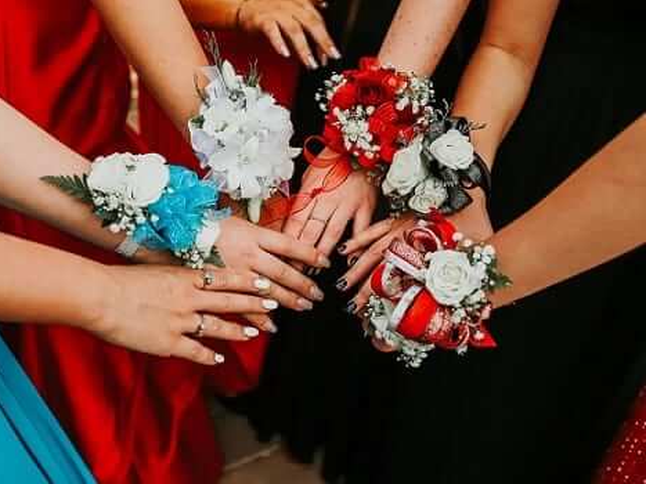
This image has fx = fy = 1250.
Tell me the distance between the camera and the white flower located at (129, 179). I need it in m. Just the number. 1.097
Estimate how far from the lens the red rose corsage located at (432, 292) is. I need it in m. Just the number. 1.076
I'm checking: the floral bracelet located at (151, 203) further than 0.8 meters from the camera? yes
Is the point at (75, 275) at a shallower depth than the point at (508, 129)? yes
